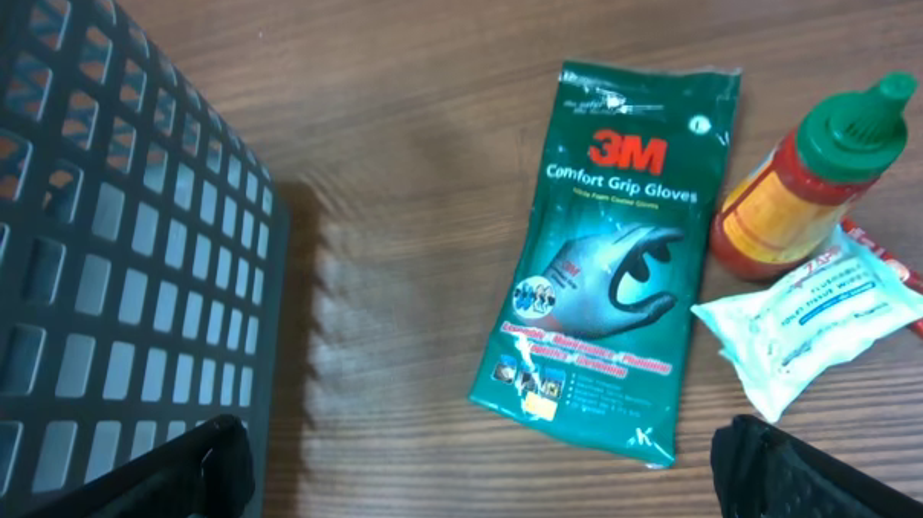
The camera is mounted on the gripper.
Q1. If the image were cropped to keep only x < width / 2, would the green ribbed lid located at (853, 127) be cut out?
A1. Yes

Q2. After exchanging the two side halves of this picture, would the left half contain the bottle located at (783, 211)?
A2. Yes

